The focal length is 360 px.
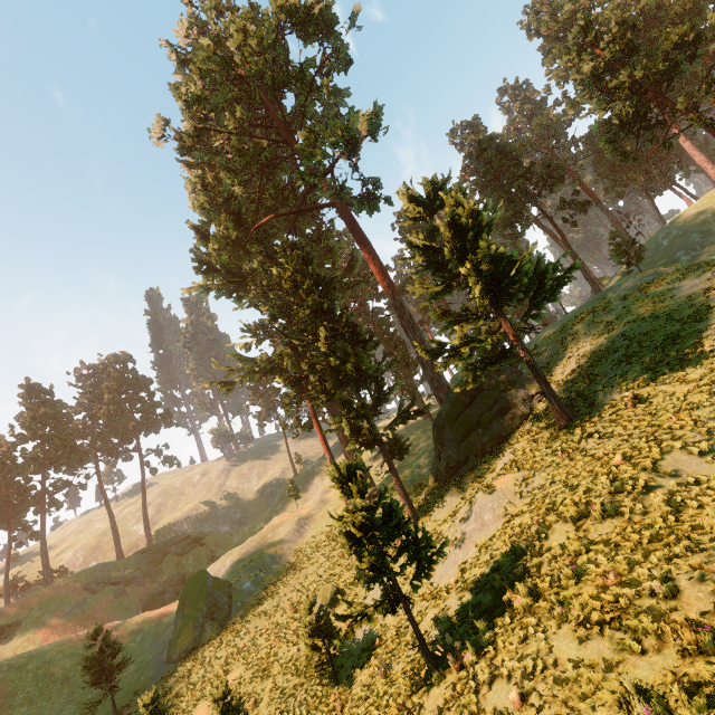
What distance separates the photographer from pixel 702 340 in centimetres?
1667

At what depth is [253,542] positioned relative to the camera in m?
38.2

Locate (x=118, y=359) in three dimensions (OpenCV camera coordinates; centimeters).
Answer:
(-4470, 31, 6700)

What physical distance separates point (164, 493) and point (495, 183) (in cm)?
8697

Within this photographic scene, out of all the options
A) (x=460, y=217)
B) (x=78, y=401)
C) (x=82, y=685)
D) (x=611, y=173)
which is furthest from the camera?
(x=78, y=401)

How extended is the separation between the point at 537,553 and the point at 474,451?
1586cm

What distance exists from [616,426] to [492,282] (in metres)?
8.30

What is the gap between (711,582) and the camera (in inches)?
253

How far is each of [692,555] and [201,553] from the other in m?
60.8

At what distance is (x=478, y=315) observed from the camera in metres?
21.1

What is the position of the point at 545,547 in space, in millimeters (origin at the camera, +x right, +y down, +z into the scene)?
(5545, 5611, 10531)

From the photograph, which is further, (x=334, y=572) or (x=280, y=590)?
(x=280, y=590)

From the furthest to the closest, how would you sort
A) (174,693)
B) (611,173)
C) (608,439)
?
(611,173) → (174,693) → (608,439)

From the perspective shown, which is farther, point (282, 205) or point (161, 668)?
point (282, 205)

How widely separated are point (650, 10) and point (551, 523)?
6886 centimetres

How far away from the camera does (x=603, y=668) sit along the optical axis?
6.26 meters

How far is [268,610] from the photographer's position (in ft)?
84.0

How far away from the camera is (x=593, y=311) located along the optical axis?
29.7 metres

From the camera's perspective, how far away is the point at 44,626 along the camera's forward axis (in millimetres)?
39562

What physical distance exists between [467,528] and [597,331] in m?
19.0

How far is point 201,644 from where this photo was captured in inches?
1053

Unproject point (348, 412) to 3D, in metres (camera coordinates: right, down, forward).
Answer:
(-0.67, 3.89, 25.14)

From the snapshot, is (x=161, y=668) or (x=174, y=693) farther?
(x=161, y=668)
